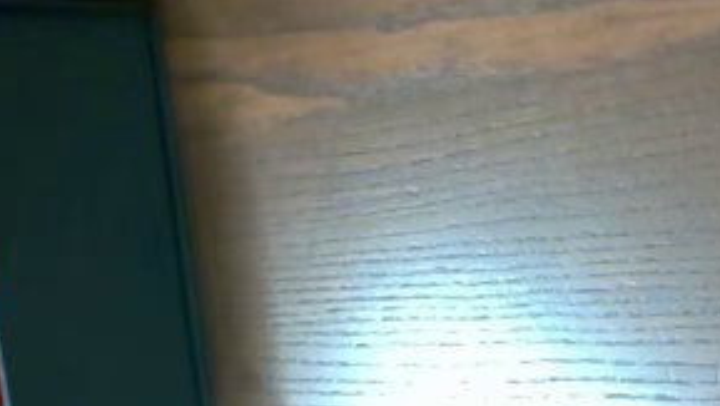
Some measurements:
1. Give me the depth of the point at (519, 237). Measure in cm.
It's 23.3 cm away.
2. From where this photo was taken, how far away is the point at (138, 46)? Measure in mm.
Looks like 264 mm.
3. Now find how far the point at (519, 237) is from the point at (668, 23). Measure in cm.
My estimate is 7.2 cm.
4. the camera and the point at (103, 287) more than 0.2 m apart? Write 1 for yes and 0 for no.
1
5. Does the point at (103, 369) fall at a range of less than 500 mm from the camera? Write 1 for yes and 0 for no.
1
